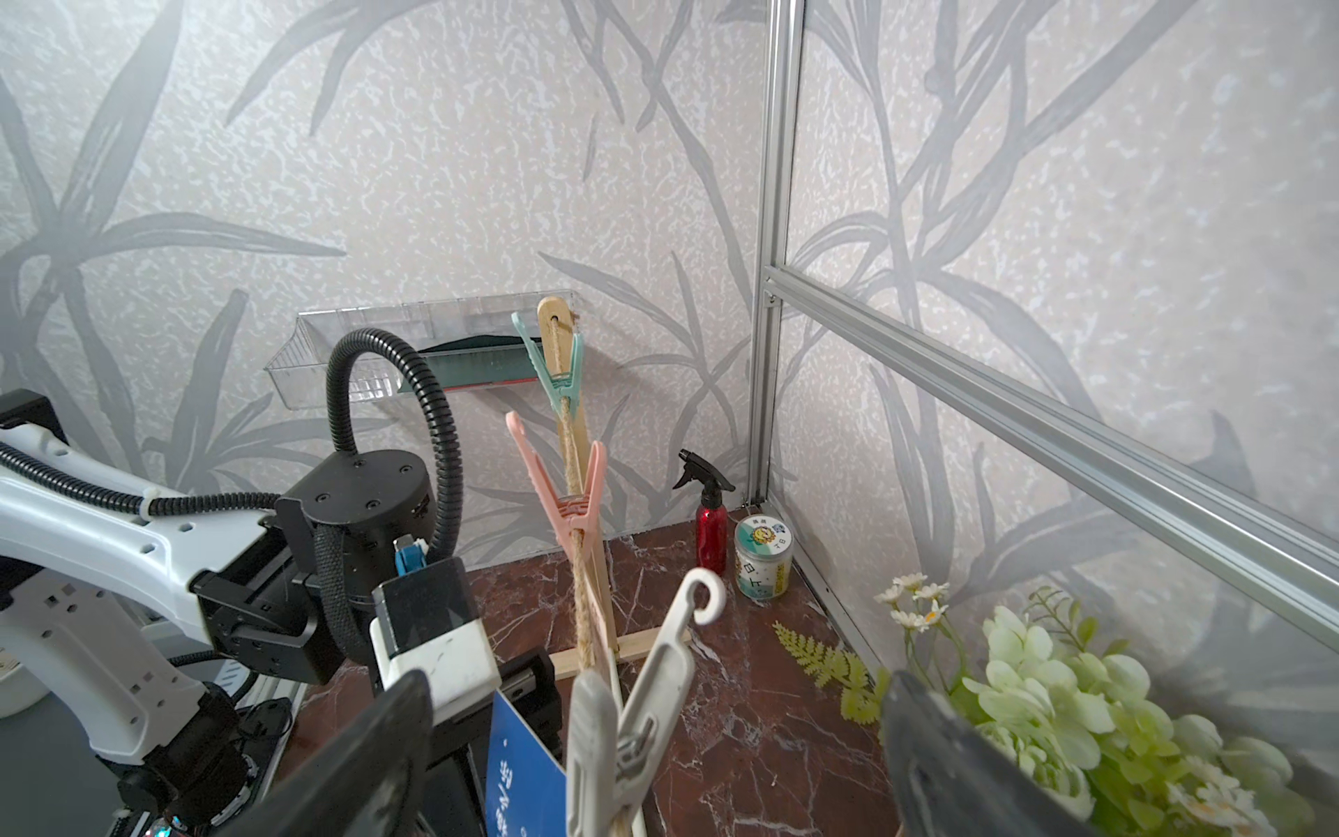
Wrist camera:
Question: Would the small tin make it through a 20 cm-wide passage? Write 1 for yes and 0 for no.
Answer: 1

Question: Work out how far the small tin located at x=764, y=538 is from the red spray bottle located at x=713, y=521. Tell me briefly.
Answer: The distance is about 7.6 cm.

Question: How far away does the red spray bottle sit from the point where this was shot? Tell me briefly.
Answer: That's 69.6 cm.

